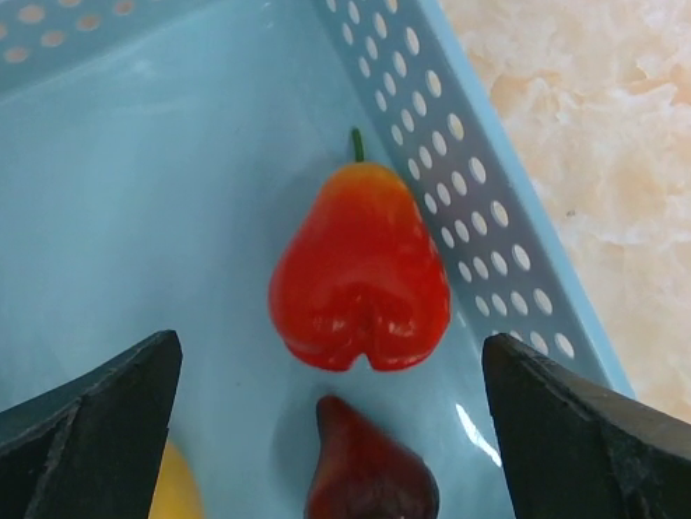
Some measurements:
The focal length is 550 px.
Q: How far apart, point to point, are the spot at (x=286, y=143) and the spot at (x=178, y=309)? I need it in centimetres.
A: roughly 8.3cm
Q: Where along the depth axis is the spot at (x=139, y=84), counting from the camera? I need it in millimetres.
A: roughly 228mm
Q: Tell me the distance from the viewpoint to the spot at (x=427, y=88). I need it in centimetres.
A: roughly 17.6cm
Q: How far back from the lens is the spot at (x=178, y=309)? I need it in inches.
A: roughly 8.7in
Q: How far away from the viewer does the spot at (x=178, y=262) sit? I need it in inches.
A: roughly 8.8in
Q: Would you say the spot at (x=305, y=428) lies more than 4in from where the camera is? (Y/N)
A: Y
